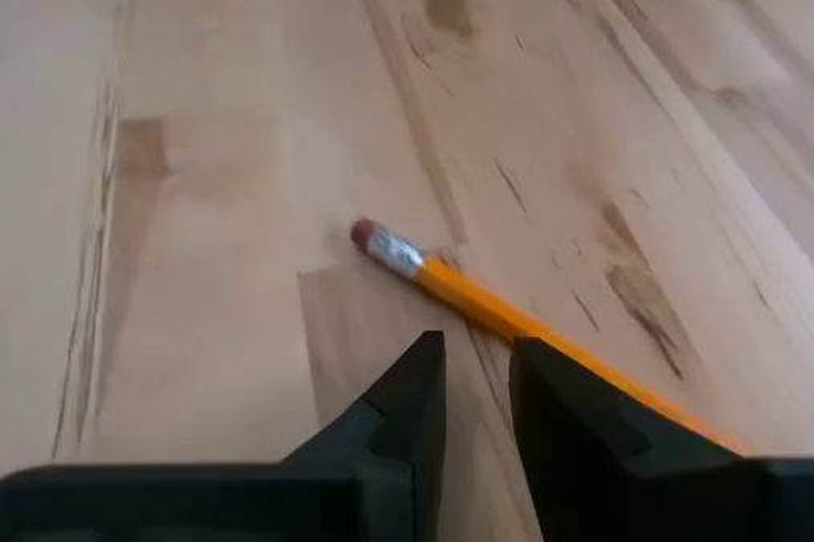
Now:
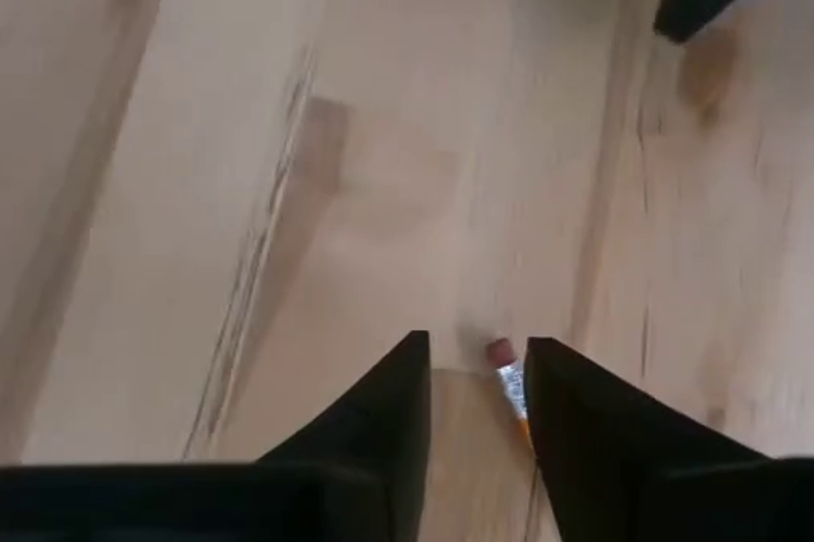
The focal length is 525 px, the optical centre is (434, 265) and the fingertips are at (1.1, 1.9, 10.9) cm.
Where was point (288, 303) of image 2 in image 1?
[142, 273]
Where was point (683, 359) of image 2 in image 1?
[550, 180]
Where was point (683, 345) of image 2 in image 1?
[543, 170]
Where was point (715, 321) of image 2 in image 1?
[559, 145]
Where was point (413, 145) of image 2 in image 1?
[227, 121]
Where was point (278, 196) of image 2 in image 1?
[109, 196]
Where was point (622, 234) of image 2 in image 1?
[441, 117]
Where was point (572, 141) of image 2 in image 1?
[365, 76]
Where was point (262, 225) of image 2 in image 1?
[98, 222]
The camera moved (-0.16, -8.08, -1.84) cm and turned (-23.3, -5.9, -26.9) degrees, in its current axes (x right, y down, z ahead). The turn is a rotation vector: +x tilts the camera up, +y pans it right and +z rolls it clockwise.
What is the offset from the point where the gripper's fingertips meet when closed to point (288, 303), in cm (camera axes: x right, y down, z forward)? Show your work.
Same point in image 1: (142, 273)
Lens distortion: small
With the camera's turn undone = (142, 273) rotated by (23.3, 5.9, 26.9) degrees = (257, -76)
Disparity in y = -76 - 303 = -379 px
Pixels from centre = -76 - 265 = -341 px
Depth = (focal length × move down - pixels from centre × move ahead) / disparity = (525 × (-8.08) - (-341) × (-1.84)) / (-379) = (-4242 - 627.44) / (-379) = -4869.44 / (-379) = 12.8 cm
Right of the camera = (x - centre x) × depth / focal length = (288 - 434) × 12.8 / 525 = -3.6 cm
Down from the camera = (y - centre y) × depth / focal length = (303 - 265) × 12.8 / 525 = 0.9 cm
From the fingertips = (right, down, depth) - fingertips = (-3.6, 0.9, 12.8) - (1.1, 1.9, 10.9) = (-4.7, -1.0, 1.9) cm
Between the fingers? no
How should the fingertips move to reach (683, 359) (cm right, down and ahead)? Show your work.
Same point in image 1: (550, 180)
Lens distortion: small
With the camera's turn undone = (550, 180) rotated by (23.3, 5.9, 26.9) degrees = (714, 26)
Disparity in y = 26 - 359 = -333 px
Pixels from centre = 26 - 265 = -239 px
Depth = (focal length × move down - pixels from centre × move ahead) / disparity = (525 × (-8.08) - (-239) × (-1.84)) / (-333) = (-4242 - 439.76) / (-333) = -4681.76 / (-333) = 14.1 cm
Right of the camera = (x - centre x) × depth / focal length = (683 - 434) × 14.1 / 525 = 6.7 cm
Down from the camera = (y - centre y) × depth / focal length = (359 - 265) × 14.1 / 525 = 2.5 cm
From the fingertips = (right, down, depth) - fingertips = (6.7, 2.5, 14.1) - (1.1, 1.9, 10.9) = (5.6, 0.6, 3.2) cm
Between the fingers? no
